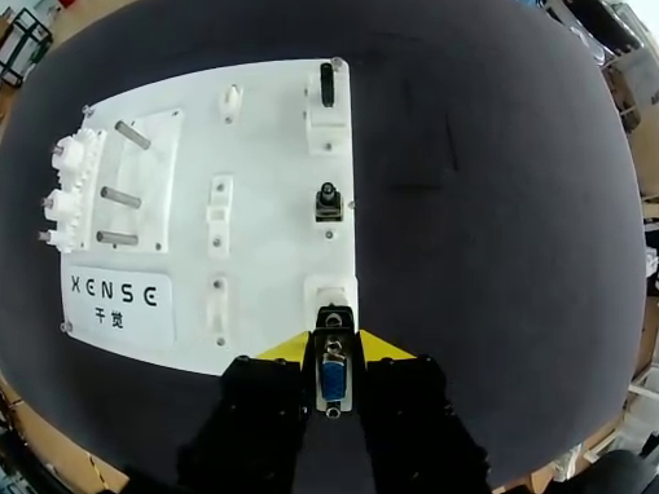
more distant of the point at 492,441 / the blue-faced plug located at 332,380: the point at 492,441
lens-to-point at 447,312 distance: 190 millimetres
the point at 464,150 depth (from camera): 196 millimetres
Euclidean the blue-faced plug located at 332,380–the point at 492,441: 233 millimetres
distance camera to the point at 434,132: 197 millimetres
the point at 524,154 depth from viewpoint: 197 millimetres
the point at 312,327 z-depth: 180 millimetres
the point at 312,327 ↔ the point at 139,365 distance: 165 millimetres
